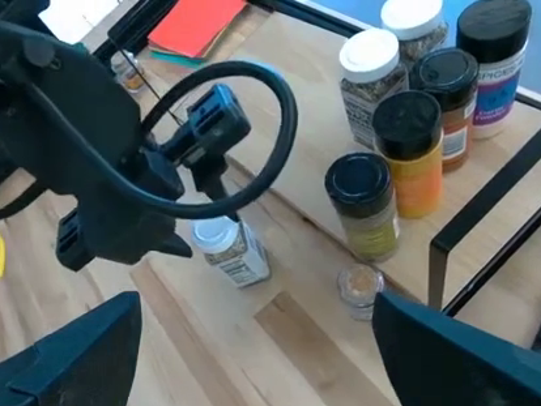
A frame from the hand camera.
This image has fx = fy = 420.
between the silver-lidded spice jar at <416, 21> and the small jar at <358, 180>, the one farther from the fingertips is the silver-lidded spice jar.
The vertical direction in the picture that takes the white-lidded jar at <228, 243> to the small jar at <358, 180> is up.
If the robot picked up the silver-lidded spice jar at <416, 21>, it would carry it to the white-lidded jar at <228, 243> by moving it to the left in the frame.
